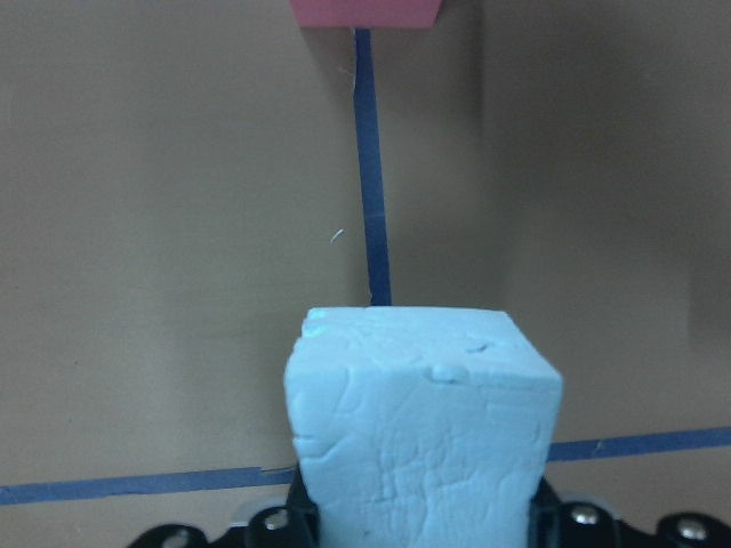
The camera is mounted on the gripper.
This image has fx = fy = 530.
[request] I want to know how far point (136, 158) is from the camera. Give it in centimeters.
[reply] roughly 23.7 centimetres
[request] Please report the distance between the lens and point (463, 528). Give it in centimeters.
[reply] roughly 10.7 centimetres
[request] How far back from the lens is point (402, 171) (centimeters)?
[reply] roughly 24.0 centimetres
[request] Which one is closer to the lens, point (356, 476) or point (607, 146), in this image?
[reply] point (356, 476)
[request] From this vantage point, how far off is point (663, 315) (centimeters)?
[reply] roughly 25.0 centimetres
